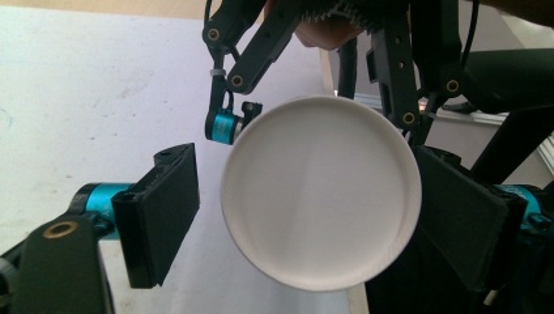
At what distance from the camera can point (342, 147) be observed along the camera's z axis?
80 millimetres

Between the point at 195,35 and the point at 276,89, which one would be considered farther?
the point at 195,35

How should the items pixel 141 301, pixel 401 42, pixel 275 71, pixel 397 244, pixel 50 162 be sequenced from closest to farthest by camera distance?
1. pixel 397 244
2. pixel 401 42
3. pixel 141 301
4. pixel 50 162
5. pixel 275 71

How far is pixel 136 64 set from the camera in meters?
0.331

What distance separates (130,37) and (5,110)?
160mm

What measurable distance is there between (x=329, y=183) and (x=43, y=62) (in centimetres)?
39.0

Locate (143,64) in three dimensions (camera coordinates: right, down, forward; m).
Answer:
(-0.157, -0.108, 0.331)

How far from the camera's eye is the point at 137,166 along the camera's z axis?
0.245 m

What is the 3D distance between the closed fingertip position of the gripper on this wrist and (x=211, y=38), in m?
0.071

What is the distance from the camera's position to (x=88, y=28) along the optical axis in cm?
37.3

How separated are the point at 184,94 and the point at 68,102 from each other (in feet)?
0.378

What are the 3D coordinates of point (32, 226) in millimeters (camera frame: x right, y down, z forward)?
(-181, 52, 208)

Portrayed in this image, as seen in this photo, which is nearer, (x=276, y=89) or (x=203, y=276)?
(x=203, y=276)

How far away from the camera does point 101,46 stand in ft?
1.143

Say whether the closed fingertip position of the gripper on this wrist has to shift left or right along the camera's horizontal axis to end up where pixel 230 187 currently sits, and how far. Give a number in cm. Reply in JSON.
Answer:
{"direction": "left", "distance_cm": 2.3}

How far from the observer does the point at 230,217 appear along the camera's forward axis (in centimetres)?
8.2

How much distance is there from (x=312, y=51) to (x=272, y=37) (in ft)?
0.876

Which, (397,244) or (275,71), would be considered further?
(275,71)

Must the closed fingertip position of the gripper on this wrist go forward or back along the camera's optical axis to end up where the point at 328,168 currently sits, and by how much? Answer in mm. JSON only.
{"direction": "back", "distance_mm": 33}

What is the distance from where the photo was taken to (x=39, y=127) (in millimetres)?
265

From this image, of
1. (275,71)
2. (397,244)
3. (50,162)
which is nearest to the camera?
(397,244)

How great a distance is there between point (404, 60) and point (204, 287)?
0.589 ft

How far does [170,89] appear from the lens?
30.7 centimetres

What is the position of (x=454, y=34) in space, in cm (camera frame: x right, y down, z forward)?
(7.4, -5.1, 11.8)

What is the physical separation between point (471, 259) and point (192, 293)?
0.170 meters

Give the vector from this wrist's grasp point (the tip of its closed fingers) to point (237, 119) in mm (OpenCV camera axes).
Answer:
(-29, -25, 22)

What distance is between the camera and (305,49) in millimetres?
373
